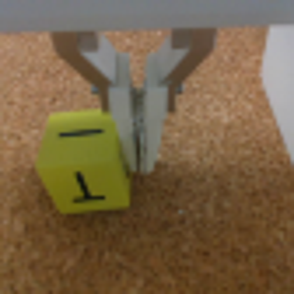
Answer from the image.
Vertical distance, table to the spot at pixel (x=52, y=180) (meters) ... 0.030
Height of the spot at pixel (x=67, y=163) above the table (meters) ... 0.040
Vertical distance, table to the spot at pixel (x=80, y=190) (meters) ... 0.023
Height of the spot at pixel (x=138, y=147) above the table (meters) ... 0.022
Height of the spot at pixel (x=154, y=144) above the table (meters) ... 0.031
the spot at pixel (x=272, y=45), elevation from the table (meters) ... 0.031
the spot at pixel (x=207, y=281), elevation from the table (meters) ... 0.000
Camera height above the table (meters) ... 0.151
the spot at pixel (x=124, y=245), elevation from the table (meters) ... 0.000
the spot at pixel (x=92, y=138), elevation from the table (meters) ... 0.040
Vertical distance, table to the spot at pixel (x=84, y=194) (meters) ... 0.019
